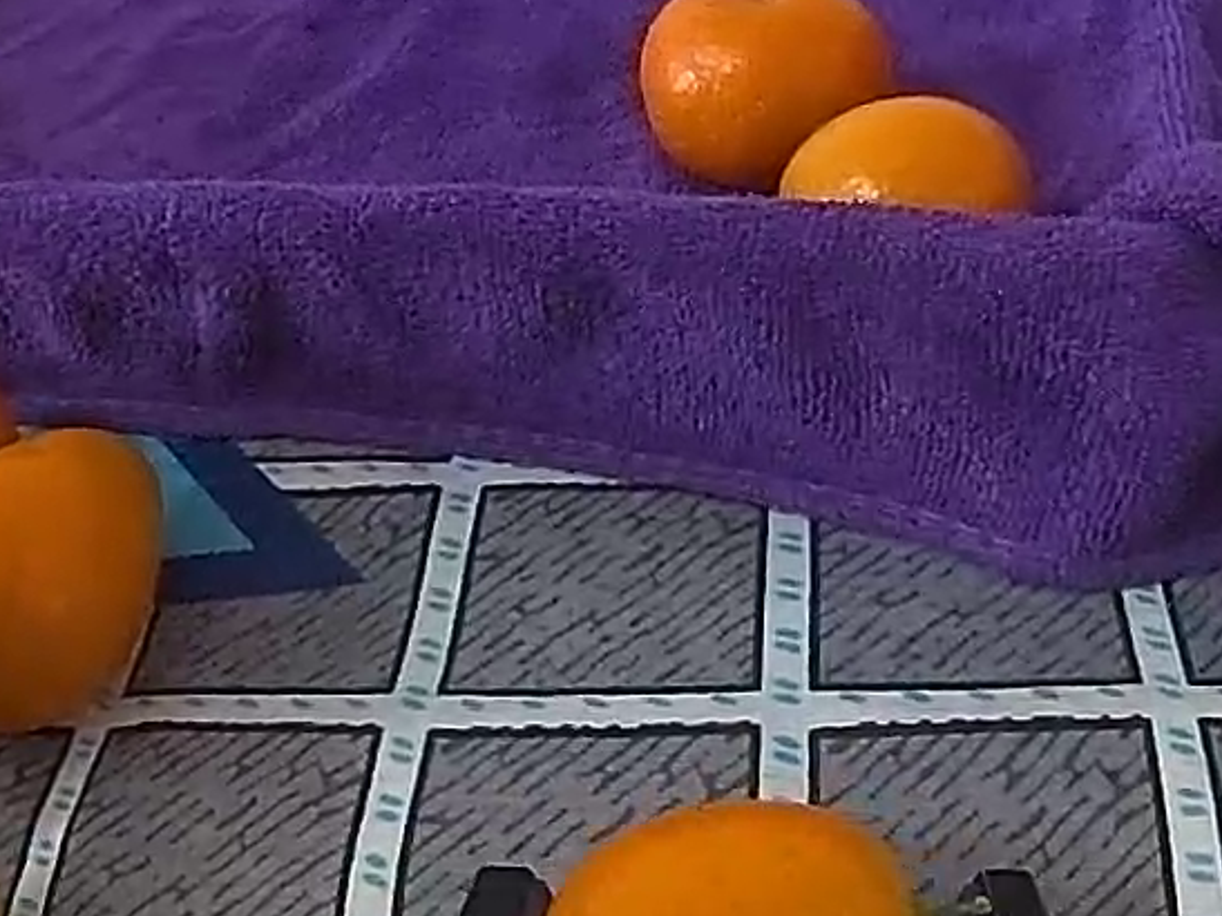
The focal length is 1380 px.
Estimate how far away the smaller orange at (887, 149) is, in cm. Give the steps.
Real span ≈ 2.9 cm
Edges: (803, 143), (1026, 160)
Span in the image = √((1026 − 803)² + (160 − 143)²) = 224 px
Depth = focal length × real span / span in the image = 1380 × 2.9 / 224 = 17.9 cm
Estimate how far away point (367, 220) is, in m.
0.160
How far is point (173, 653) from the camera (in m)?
0.161
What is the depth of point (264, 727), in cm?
15.1
